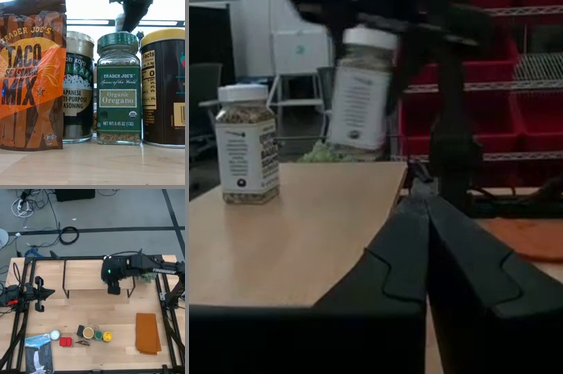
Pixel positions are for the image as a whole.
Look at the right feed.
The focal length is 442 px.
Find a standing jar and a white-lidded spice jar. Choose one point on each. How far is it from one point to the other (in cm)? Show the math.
Standing jar: pixel (246, 143), depth ~ 39.3 cm
White-lidded spice jar: pixel (358, 97), depth ~ 36.2 cm
Gap across the image ~ 10.9 cm
Depth gap = 39.3 - 36.2 = 3.1 cm
Straight-line distance = sqrt(gap across the image**2 + depth gap**2) = sqrt(10.9**2 + 3.1**2) = 11.3 cm
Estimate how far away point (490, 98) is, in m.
2.167
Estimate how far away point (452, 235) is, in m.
0.084
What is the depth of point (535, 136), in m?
2.045
